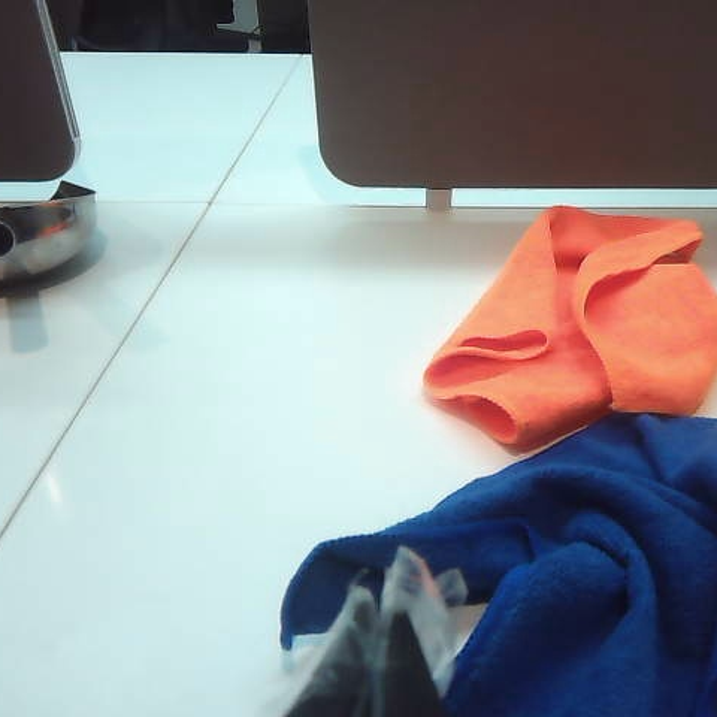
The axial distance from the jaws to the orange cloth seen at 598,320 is 0.294 meters.
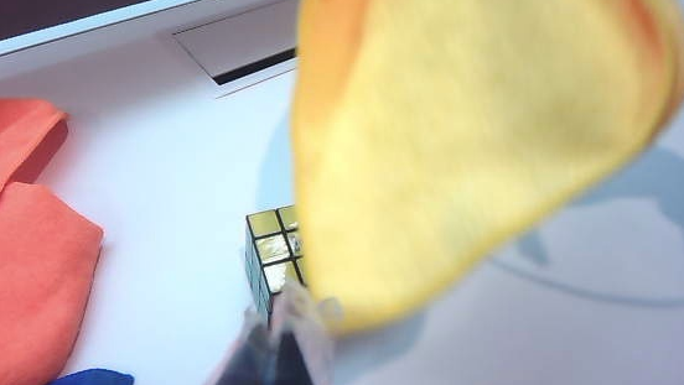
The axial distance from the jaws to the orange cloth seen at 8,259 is 0.189 meters.
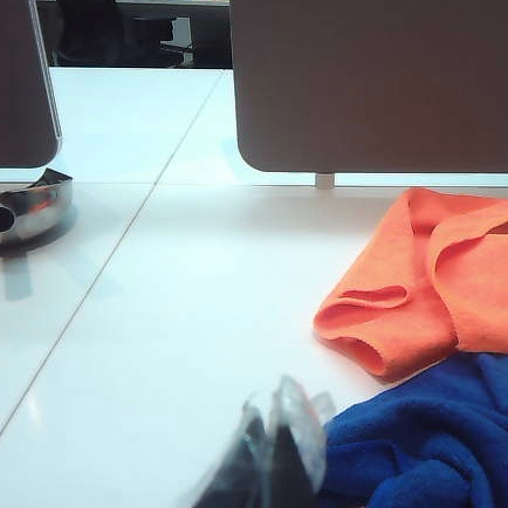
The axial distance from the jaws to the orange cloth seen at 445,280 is 0.272 meters.
